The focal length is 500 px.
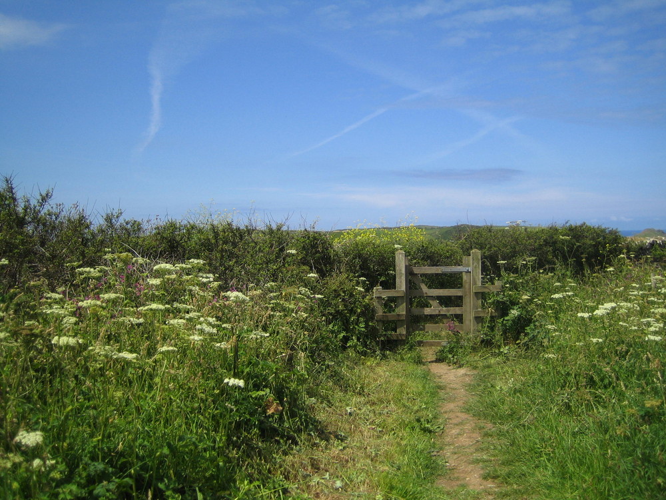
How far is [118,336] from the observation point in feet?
15.9

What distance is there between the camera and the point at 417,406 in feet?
21.8

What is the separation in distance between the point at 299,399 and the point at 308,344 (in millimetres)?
1479

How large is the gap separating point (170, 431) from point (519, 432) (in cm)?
349

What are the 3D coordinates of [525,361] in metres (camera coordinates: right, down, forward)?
(2.95, 1.70, 7.70)

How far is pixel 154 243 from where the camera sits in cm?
995

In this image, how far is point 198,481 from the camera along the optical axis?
3623 mm

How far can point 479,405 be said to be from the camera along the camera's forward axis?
6.53 meters

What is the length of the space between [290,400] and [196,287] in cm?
165

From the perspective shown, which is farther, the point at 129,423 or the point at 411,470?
the point at 411,470

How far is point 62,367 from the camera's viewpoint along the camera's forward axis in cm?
325

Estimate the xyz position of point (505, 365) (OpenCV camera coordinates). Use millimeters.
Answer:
(2773, 1844, 8078)

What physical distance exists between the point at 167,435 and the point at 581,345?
4.39 metres

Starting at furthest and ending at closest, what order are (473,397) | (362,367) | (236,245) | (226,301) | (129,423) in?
(236,245) → (362,367) → (473,397) → (226,301) → (129,423)

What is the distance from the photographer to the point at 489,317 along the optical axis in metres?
9.58

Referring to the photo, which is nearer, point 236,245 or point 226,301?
point 226,301

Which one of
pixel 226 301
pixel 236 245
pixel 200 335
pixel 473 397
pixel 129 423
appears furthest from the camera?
pixel 236 245

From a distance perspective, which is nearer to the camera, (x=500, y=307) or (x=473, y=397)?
(x=473, y=397)

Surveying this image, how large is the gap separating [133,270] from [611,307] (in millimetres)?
6328

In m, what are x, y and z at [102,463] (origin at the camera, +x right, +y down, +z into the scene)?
(-1.42, 1.31, 3.10)

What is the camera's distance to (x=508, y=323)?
9.25m

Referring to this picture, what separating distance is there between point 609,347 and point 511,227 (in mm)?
8654

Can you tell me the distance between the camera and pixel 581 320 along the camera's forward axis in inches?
260
